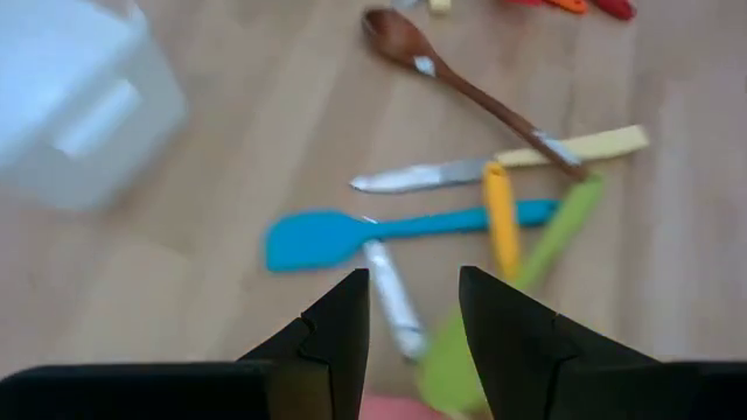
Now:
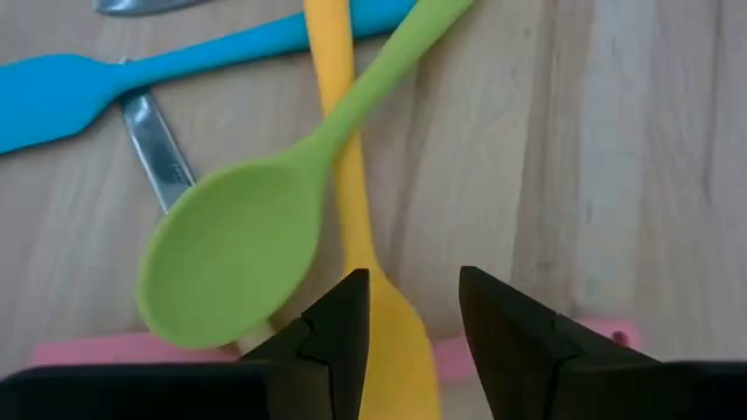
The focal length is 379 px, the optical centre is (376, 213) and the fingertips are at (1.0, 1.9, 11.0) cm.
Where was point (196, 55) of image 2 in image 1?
[412, 224]
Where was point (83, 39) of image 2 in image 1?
[343, 203]
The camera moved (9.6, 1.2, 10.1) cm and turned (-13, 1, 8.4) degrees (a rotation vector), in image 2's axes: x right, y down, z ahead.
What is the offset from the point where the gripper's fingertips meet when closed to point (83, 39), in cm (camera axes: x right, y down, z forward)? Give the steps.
Same point in image 1: (343, 203)
Lens distortion: small
With the camera's turn undone = (343, 203) rotated by (13, -1, -8.4) degrees = (328, 121)
Disparity in x = 328 - 83 = 245 px
Pixels from centre = 328 - 376 = -48 px
Depth = (focal length * move right - pixels from centre * move ahead) / disparity = (379 * 9.6 - (-48) * 10.1) / 245 = (3638.4 - (-484.8)) / 245 = 4123.2 / 245 = 16.8 cm
Right of the camera ~ -13.2 cm
Down from the camera ~ -7.9 cm
Offset = (right, down, depth) - fingertips = (-13.2, -7.9, 16.8) - (1.0, 1.9, 11.0) = (-14.2, -9.8, 5.8) cm
Is that point where the fingertips would close? no
